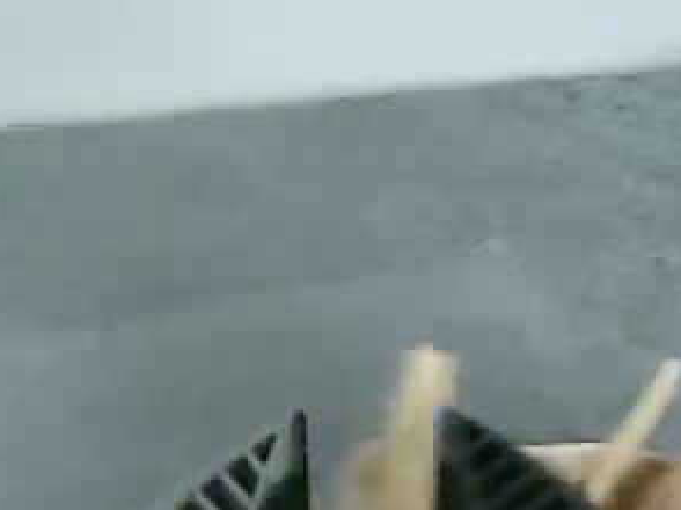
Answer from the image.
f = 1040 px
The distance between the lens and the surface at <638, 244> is 0.55 m.
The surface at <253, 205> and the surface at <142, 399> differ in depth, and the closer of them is the surface at <142, 399>.
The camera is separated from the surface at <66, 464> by 0.38 m.
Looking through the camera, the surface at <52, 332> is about 0.41 m away.
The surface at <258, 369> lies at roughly 0.42 m from the camera.
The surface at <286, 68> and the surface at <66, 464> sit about 0.25 m from each other.
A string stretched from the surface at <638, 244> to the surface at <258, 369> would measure 0.23 m.
